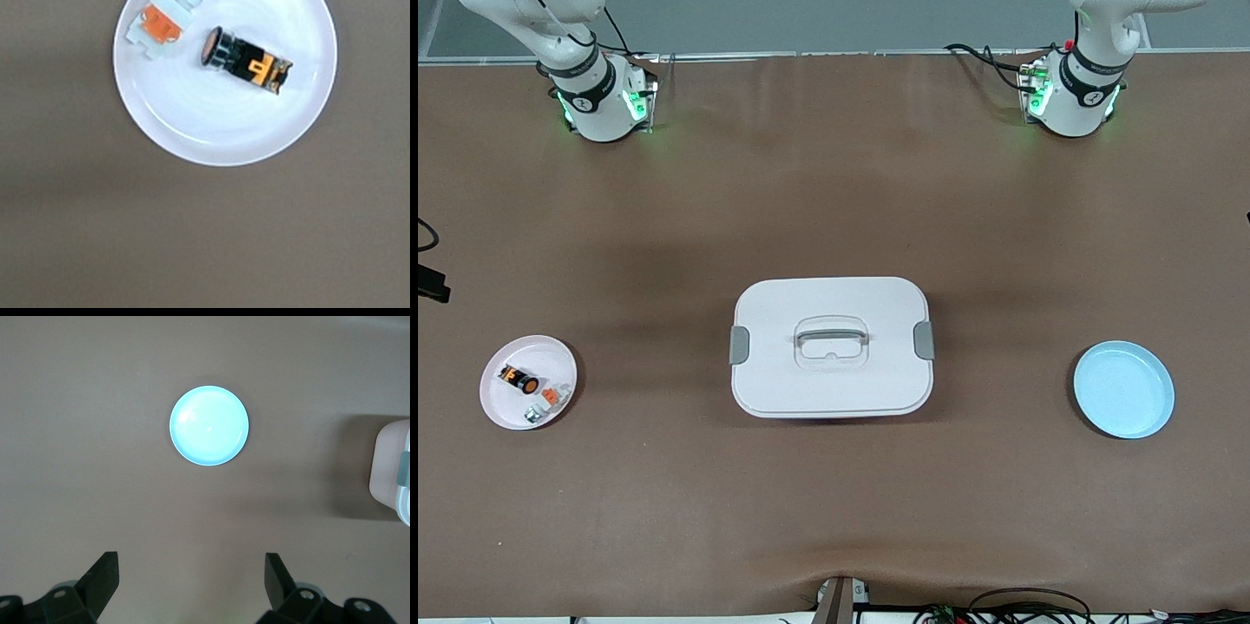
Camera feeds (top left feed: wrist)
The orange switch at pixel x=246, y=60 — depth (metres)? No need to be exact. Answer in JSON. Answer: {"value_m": 0.47}
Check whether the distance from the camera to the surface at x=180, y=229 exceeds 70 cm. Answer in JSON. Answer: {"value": false}
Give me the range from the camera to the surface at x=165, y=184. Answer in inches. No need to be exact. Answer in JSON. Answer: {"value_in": 21}
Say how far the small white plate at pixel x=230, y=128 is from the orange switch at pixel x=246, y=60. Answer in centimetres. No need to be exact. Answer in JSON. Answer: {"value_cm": 7}
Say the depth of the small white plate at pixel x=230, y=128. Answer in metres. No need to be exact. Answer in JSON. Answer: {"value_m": 0.51}
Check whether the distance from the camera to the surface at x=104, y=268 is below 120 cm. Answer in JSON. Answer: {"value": true}
